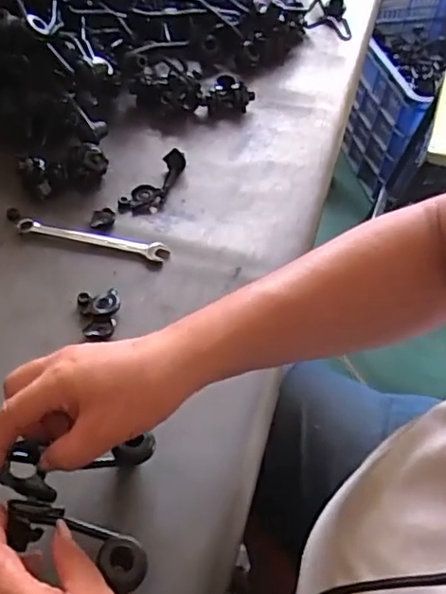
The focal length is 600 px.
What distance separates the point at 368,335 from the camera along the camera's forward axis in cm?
46.0

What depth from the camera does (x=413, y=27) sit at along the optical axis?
196.1 cm

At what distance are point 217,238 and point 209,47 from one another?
14.03 inches

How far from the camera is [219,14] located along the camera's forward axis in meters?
0.83

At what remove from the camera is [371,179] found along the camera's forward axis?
1787 millimetres

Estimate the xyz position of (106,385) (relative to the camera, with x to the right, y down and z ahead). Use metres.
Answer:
(-0.074, 0.055, 0.376)

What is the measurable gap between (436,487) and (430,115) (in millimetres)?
1213

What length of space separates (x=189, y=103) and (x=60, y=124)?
0.18 m

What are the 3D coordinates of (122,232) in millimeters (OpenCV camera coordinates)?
(-108, -70, 631)

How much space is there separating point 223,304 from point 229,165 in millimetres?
337

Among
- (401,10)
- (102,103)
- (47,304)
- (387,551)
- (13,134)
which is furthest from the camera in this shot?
(401,10)

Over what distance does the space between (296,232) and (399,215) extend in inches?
7.57

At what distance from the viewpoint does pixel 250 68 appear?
847mm

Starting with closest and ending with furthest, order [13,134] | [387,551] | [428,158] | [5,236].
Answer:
1. [387,551]
2. [5,236]
3. [13,134]
4. [428,158]

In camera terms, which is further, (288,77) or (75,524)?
(288,77)

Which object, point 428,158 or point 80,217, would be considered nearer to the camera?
point 80,217

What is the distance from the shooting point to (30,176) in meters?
0.64

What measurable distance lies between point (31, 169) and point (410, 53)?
5.166 feet

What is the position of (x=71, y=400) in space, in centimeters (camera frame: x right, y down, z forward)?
(-9.9, 6.7, 38.5)

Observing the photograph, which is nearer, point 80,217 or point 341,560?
point 341,560

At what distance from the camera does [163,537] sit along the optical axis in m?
0.44

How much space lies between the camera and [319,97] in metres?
0.81

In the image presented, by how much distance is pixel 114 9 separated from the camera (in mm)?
774
